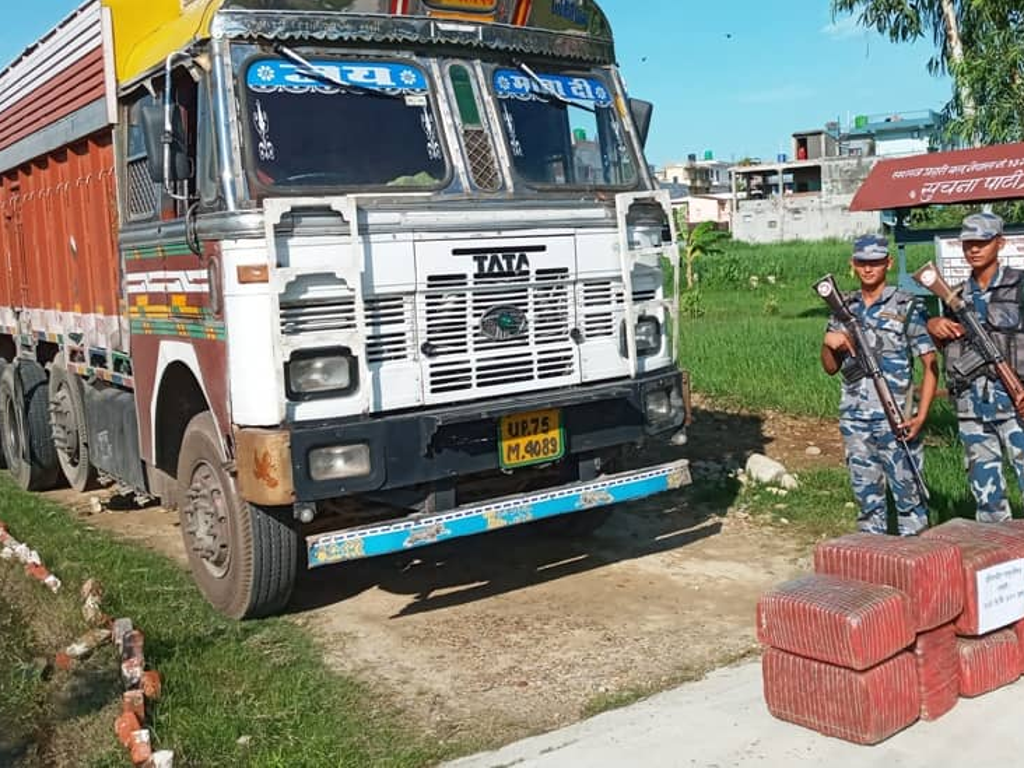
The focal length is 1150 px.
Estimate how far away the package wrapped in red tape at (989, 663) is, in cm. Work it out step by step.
Endpoints: (989, 633), (989, 692)
Physical size: about 21.8 cm
Size in pixels = 692 - 633 = 59 px
Depth = focal length * physical size / size in pixels = 1150 * 21.8 / 59 = 424.9 cm
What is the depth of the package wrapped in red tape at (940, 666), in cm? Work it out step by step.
Endpoints: (933, 629), (942, 715)
Physical size: about 30.9 cm
Size in pixels = sqrt((942 - 933)^2 + (715 - 629)^2) = 86 px
Depth = focal length * physical size / size in pixels = 1150 * 30.9 / 86 = 413.2 cm
